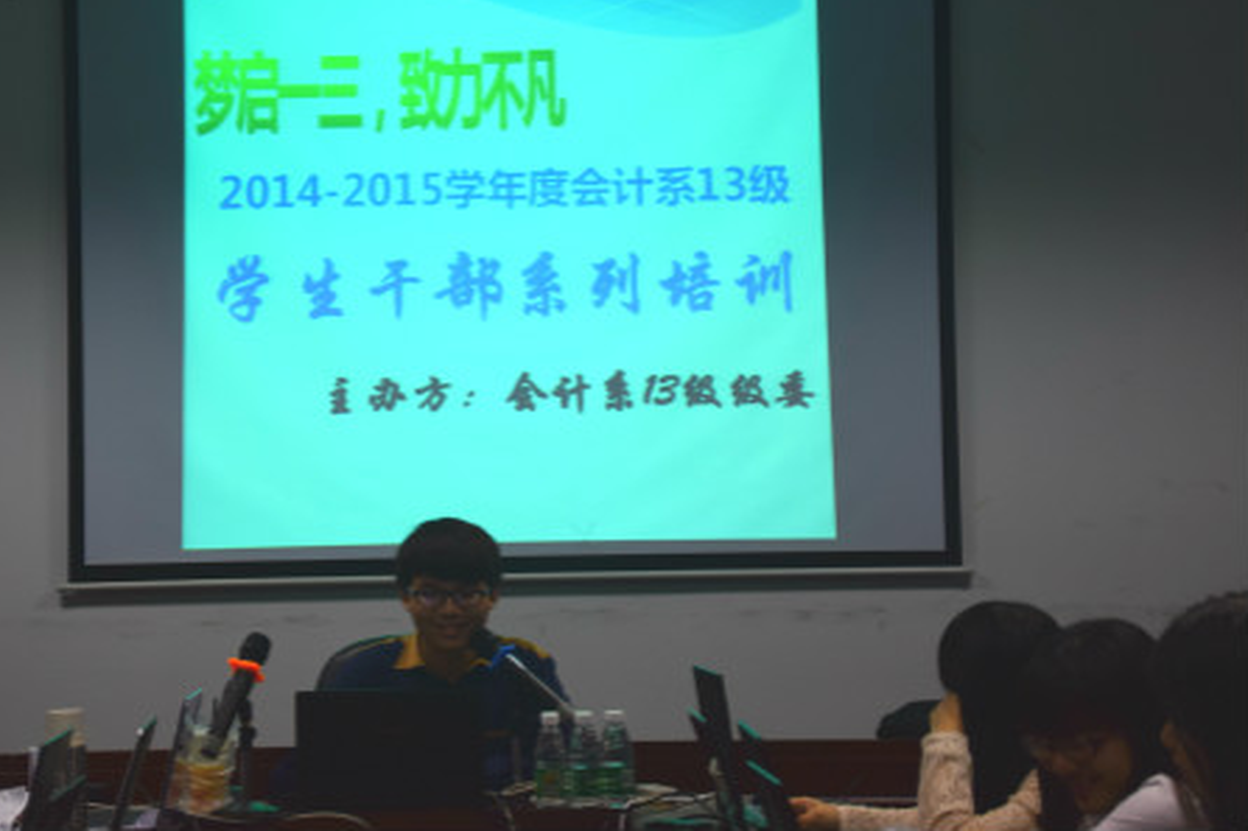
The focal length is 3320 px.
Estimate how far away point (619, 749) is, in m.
6.021
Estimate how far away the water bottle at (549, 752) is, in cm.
604.0
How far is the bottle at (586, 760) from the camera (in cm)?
605.0
